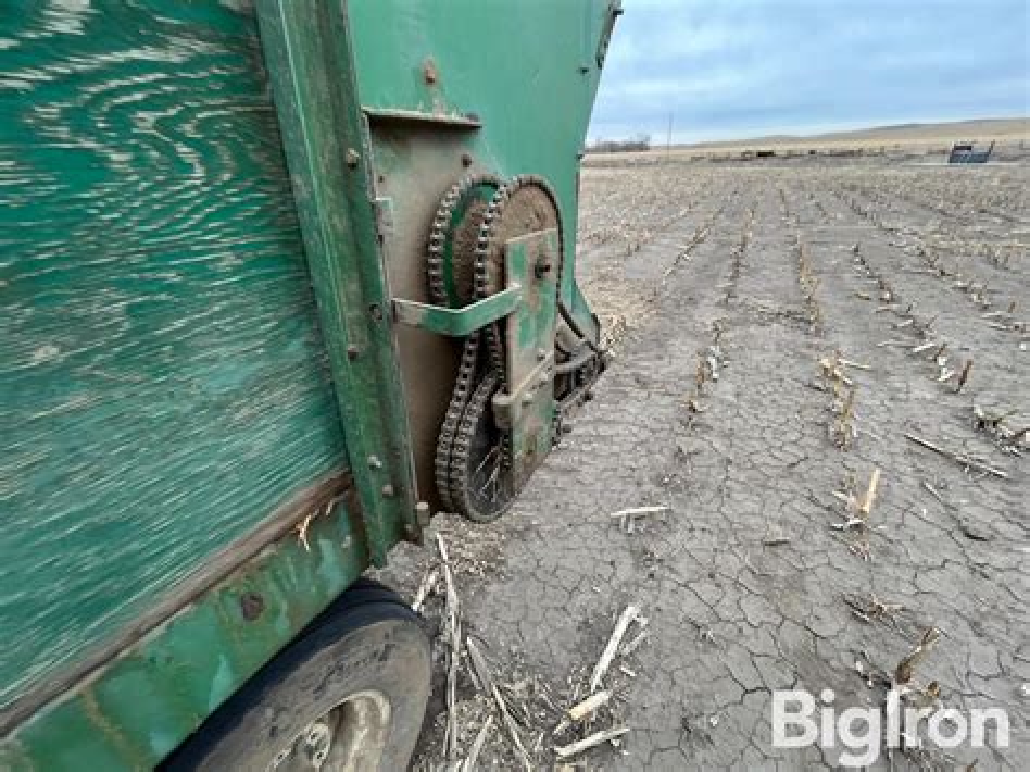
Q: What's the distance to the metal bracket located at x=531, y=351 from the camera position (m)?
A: 1.131
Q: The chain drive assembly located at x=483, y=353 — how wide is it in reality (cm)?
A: 30.4
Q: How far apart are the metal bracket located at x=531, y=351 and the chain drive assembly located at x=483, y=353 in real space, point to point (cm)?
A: 10.6
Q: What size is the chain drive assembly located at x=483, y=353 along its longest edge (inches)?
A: 23.7
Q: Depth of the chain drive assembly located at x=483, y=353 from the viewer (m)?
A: 1.072
